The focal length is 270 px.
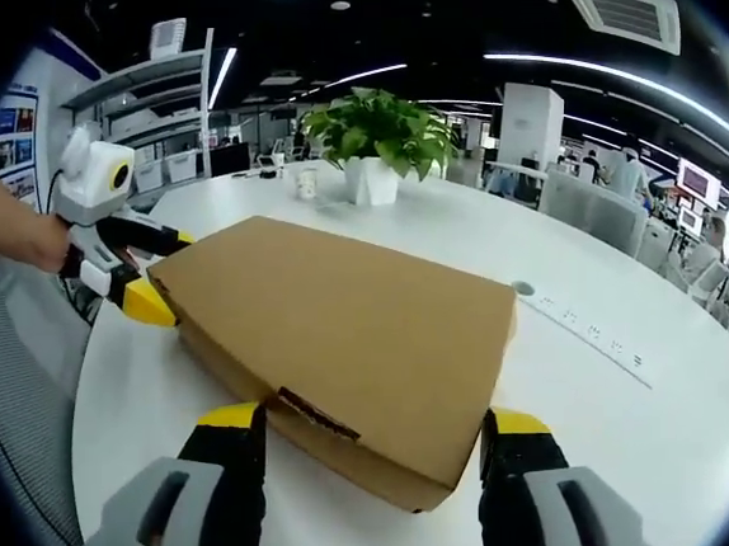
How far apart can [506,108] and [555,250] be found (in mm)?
5583

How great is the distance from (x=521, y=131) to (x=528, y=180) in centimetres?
164.3

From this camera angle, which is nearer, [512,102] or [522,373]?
[522,373]

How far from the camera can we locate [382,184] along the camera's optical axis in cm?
65.3

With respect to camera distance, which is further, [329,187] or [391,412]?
[329,187]

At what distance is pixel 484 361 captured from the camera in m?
0.112

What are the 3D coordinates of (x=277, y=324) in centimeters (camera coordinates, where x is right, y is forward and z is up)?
(-4.6, 13.6, -2.7)

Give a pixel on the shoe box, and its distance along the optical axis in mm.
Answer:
(335, 325), 136 mm

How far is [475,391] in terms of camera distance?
9.7 cm

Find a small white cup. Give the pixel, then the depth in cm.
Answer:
(305, 183), 72.3 cm

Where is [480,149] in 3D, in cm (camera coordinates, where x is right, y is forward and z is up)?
(263.7, 528.1, 287.2)

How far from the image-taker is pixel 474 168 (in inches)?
204.94

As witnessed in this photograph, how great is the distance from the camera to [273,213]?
0.616 metres

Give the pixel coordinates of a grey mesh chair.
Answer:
[17, 387]

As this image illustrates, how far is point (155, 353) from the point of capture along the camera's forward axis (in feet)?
0.713

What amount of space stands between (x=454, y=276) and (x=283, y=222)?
0.184 meters

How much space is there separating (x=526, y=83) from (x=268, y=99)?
603.6cm

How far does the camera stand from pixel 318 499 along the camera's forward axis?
12.3 cm

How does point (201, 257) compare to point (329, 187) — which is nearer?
point (201, 257)

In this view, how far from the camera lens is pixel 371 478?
0.093 meters
